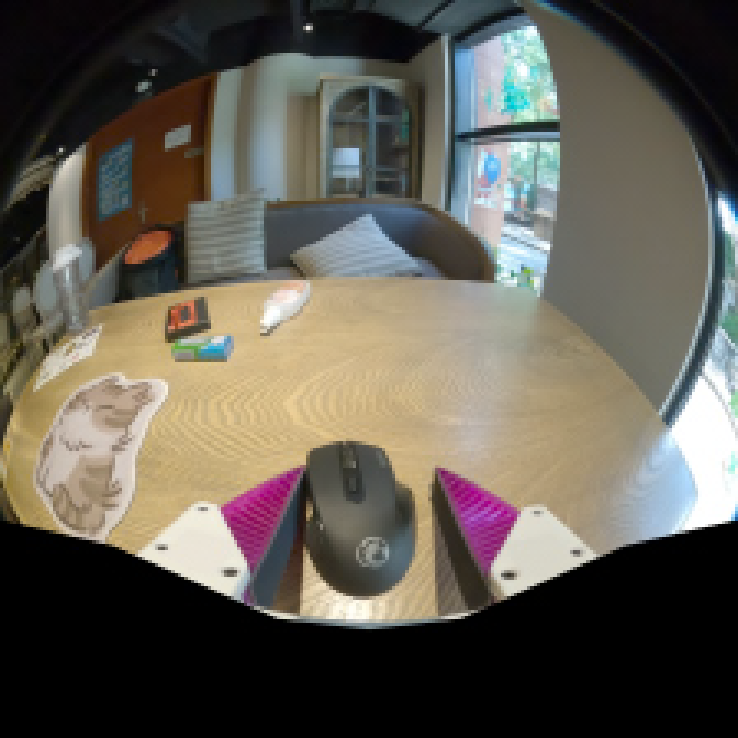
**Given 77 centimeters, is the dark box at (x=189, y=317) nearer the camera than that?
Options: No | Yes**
Yes

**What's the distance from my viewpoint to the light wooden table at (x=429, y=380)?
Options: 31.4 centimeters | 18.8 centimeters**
31.4 centimeters

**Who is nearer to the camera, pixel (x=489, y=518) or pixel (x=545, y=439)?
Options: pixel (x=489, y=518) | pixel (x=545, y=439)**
pixel (x=489, y=518)

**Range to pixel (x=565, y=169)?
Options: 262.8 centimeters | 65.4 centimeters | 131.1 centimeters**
65.4 centimeters

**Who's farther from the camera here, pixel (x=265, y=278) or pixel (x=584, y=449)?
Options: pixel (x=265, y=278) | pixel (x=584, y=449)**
pixel (x=265, y=278)

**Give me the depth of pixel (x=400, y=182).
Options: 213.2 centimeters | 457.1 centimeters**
213.2 centimeters

